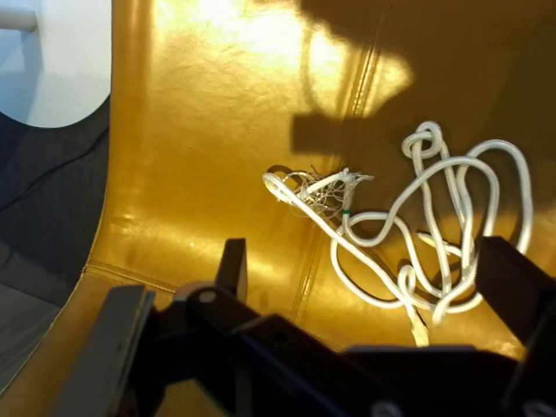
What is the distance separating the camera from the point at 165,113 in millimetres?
382

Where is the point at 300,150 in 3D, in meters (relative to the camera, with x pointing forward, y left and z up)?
(0.367, -0.019, 0.050)

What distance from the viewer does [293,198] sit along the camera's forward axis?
37.6cm

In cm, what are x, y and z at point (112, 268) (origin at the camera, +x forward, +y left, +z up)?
(41.7, 16.1, -5.8)

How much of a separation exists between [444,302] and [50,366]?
32.3 centimetres

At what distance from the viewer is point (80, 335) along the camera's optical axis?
0.369 meters

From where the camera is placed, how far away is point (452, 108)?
1.057 feet

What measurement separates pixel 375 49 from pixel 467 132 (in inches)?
3.76

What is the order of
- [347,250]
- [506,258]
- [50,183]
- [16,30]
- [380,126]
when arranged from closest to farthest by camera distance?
1. [506,258]
2. [380,126]
3. [347,250]
4. [16,30]
5. [50,183]

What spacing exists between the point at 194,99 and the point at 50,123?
3.571ft

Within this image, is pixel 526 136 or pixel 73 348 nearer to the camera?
pixel 526 136

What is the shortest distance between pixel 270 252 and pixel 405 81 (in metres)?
0.191

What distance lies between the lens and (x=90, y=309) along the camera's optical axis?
1.274 feet

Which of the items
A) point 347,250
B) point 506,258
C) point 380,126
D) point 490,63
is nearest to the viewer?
point 506,258

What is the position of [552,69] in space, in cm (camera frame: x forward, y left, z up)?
(29.5, -19.3, 9.8)

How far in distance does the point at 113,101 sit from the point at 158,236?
0.434 ft

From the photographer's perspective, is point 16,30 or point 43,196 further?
point 43,196

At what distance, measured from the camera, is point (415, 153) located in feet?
1.101

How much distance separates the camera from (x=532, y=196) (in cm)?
32.4

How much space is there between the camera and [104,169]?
1276 mm

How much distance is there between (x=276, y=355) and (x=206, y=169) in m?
0.319

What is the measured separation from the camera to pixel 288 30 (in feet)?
1.107

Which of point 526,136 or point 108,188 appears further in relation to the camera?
point 108,188
